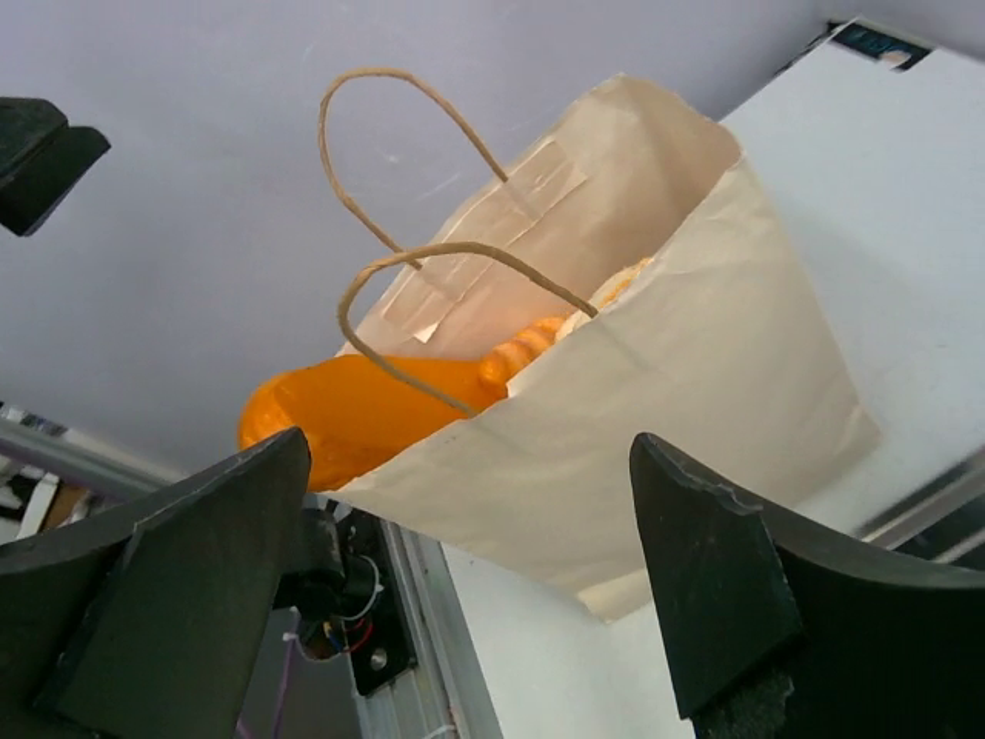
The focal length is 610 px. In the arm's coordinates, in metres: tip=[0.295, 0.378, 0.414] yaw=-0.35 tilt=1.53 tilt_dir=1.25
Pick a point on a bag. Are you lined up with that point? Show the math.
Bag: pixel (716, 357)
Spot straight below the gripper: (761, 687)
Gap right in the picture: about 0.048 m (as if seen from straight overhead; perspective puts the point's pixel left of the landing spot)
Gap up in the picture: about 0.121 m
Picture right, in the arm's axes = (cos(yaw), sin(yaw)) = (cos(-0.35), sin(-0.35)) = (0.939, -0.343)
Picture up, in the arm's axes = (-sin(yaw), cos(yaw)) = (0.343, 0.939)
Move = gap right * picture right + gap up * picture up = 0.048 * (0.939, -0.343) + 0.121 * (0.343, 0.939) = (0.087, 0.097) m
Target = tip + move = (0.295, 0.378) + (0.087, 0.097) = (0.382, 0.475) m
Distance to move = sqrt(0.087^2 + 0.097^2) = 0.130 m
Lined up (within 0.02 m)? 0.130 >= 0.02, so no
